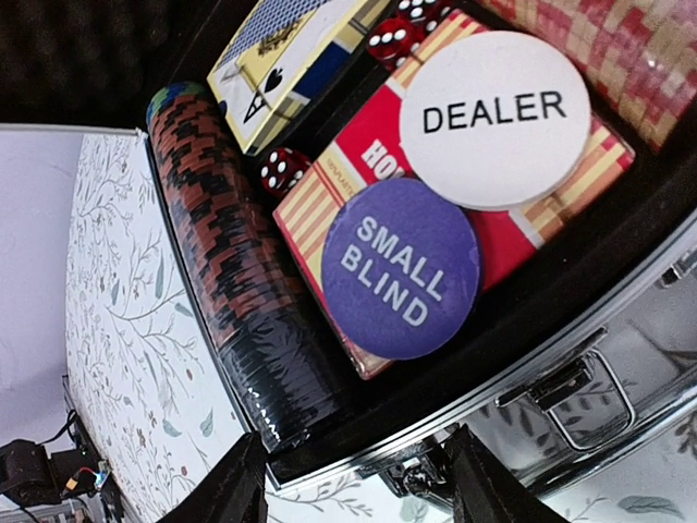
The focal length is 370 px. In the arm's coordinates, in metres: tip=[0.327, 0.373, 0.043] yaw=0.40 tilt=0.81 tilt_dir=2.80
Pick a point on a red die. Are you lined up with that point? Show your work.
Red die: pixel (284, 168)
Going straight down, the gripper lands at: (355, 449)
Error right in the image: about -0.037 m
Error up in the image: about 0.088 m
Image right, in the arm's axes = (cos(yaw), sin(yaw)) = (cos(0.40), sin(0.40)) = (0.921, 0.389)
Image up, in the arm's axes = (-sin(yaw), cos(yaw)) = (-0.389, 0.921)
Move = error right * image right + error up * image up = -0.037 * (0.921, 0.389) + 0.088 * (-0.389, 0.921) = (-0.068, 0.067) m
Goal = tip + move = (0.327, 0.373) + (-0.068, 0.067) = (0.259, 0.440) m
Length of the move = sqrt((-0.068)^2 + 0.067^2) = 0.095 m
Lined up (within 0.02 m)? 0.095 >= 0.02, so no
